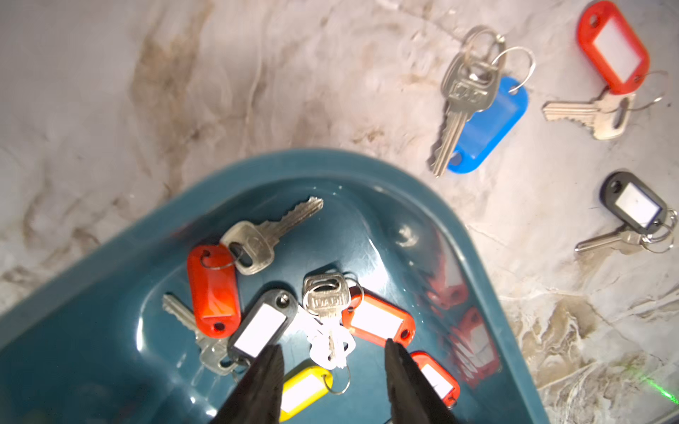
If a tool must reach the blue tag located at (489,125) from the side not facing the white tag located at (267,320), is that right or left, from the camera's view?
right
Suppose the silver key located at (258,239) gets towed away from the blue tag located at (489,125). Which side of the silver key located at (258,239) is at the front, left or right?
left
